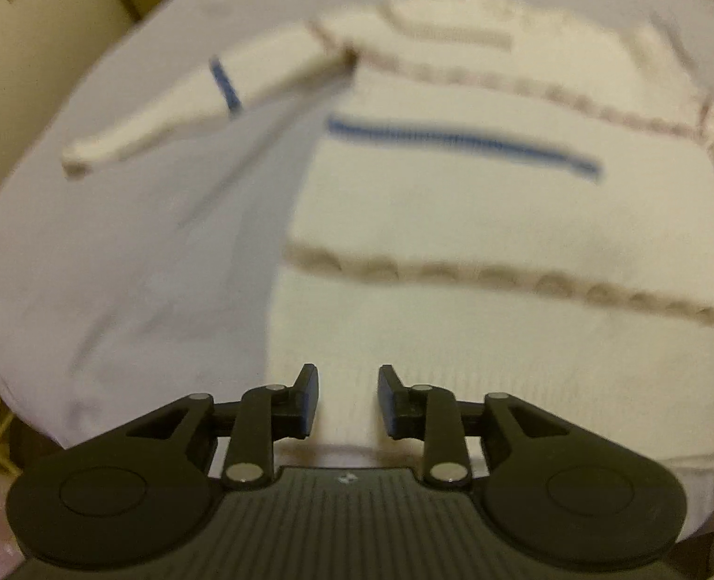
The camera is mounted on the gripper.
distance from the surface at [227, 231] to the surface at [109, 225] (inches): 6
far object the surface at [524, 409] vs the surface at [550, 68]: surface at [550, 68]
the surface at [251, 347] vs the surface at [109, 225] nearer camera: surface at [251, 347]
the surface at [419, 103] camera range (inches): 11
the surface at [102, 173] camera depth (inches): 12
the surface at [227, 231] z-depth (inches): 10
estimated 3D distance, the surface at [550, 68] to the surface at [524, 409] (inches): 15
